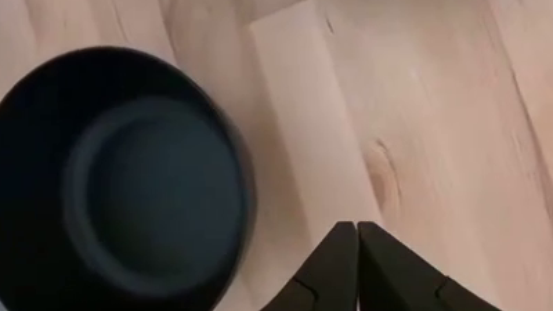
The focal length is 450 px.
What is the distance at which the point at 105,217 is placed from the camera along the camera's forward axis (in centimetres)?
29.6

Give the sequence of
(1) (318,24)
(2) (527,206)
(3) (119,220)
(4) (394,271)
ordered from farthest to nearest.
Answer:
(3) (119,220)
(1) (318,24)
(2) (527,206)
(4) (394,271)

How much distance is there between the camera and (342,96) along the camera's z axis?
25.8 centimetres

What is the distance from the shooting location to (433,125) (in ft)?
0.80

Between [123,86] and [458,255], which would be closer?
[458,255]

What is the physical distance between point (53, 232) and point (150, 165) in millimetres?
71

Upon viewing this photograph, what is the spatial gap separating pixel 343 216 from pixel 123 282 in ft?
0.47

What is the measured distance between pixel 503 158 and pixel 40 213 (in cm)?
27.2

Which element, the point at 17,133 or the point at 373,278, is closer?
the point at 373,278

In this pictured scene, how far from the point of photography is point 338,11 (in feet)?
0.85

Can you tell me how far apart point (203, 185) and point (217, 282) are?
5.8 centimetres

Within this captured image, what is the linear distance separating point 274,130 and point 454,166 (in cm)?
10.5

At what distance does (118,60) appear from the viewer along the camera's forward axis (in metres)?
0.24

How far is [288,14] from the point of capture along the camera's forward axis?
269 millimetres

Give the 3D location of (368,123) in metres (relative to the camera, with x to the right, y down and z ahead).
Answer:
(0.053, -0.018, 0.253)

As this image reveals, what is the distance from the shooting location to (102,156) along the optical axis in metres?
0.30

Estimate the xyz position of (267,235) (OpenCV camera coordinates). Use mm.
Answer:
(-5, 48, 268)

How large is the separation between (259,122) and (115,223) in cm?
11.3

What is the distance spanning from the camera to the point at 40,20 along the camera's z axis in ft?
1.04

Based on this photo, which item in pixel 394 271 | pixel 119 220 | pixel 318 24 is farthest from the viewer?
pixel 119 220

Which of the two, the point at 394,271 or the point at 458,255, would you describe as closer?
the point at 394,271

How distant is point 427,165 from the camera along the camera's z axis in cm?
24.3

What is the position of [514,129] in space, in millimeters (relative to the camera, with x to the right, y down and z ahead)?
(129, -14, 231)
